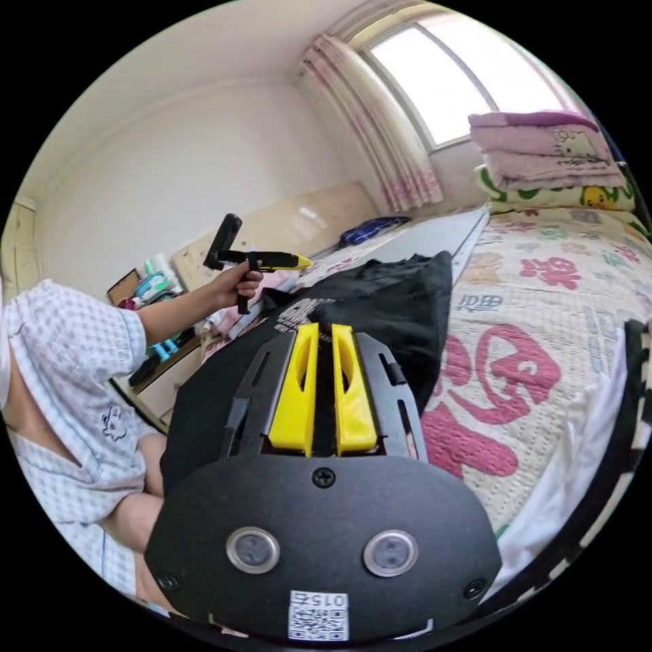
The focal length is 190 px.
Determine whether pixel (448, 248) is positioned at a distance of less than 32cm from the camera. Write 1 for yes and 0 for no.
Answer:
0
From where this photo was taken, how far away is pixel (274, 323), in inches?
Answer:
Approx. 22.7in
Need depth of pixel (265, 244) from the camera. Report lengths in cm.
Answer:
Approx. 154.7cm
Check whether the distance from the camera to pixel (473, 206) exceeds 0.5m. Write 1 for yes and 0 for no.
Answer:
1
